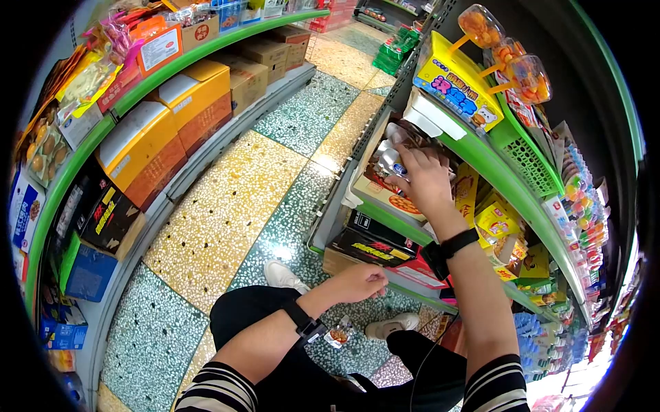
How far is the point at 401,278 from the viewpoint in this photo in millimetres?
729

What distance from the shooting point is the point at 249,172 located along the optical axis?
90.4cm

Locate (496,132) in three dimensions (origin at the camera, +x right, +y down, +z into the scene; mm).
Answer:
(223, -99, 203)

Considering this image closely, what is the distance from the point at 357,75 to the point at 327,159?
0.915 metres

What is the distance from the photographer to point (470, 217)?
1.309 feet

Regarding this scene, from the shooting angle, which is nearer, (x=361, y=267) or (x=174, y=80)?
(x=361, y=267)

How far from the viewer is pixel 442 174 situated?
1.074 feet

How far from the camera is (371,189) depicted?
0.439 metres

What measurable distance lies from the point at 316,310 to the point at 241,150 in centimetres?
86.5

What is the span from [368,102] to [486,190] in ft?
3.801

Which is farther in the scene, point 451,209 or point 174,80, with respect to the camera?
point 174,80

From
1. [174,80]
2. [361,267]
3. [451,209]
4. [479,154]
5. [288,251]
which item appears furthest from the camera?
[288,251]

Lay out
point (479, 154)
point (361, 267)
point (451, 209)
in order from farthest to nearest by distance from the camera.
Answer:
point (361, 267)
point (451, 209)
point (479, 154)

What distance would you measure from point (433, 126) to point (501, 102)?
0.117 metres

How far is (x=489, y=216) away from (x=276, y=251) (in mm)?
737

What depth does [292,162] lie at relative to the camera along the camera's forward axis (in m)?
0.983

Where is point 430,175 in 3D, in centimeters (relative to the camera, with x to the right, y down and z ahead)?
(16.6, -4.9, 31.7)

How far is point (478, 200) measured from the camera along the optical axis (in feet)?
1.287

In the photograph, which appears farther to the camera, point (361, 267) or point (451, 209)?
point (361, 267)

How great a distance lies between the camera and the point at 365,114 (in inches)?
48.77

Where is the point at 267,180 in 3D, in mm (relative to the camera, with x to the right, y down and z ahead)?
(-274, -115, 915)

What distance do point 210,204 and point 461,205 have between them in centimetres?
90.2

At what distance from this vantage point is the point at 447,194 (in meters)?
0.317
